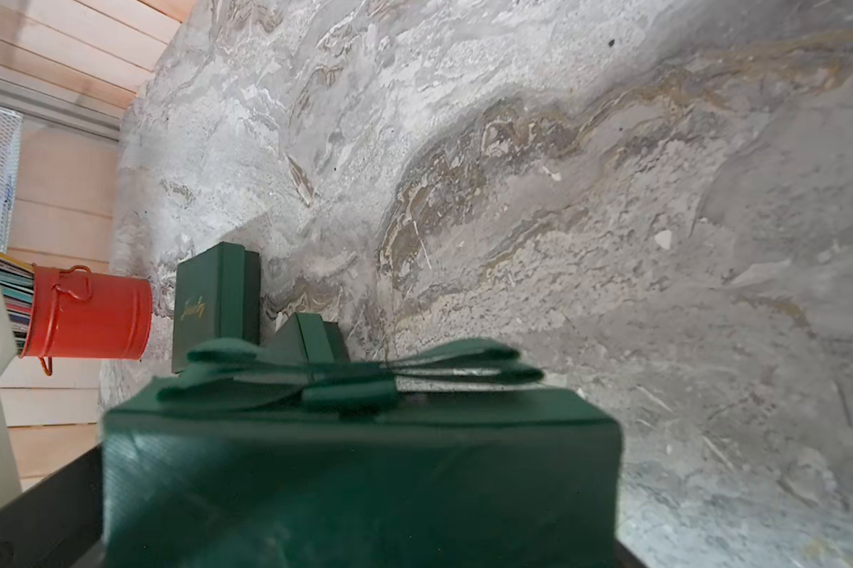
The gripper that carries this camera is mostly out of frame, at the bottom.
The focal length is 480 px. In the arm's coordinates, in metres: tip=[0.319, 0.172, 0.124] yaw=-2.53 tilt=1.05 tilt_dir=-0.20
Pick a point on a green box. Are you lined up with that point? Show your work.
Green box: pixel (220, 276)
Going straight down, the gripper lands at: (612, 482)
Error right in the picture ~ -0.239 m
Error up in the picture ~ 0.102 m
Picture right, in the arm's axes = (cos(yaw), sin(yaw)) = (cos(-2.53), sin(-2.53)) = (-0.819, -0.574)
Picture up, in the arm's axes = (-sin(yaw), cos(yaw)) = (0.574, -0.819)
Move = error right * picture right + error up * picture up = -0.239 * (-0.819, -0.574) + 0.102 * (0.574, -0.819) = (0.254, 0.054) m
Target = tip + move = (0.319, 0.172) + (0.254, 0.054) = (0.573, 0.226) m
Length of the move = sqrt(0.254**2 + 0.054**2) = 0.260 m
Lined up (within 0.02 m)? 0.260 >= 0.02, so no
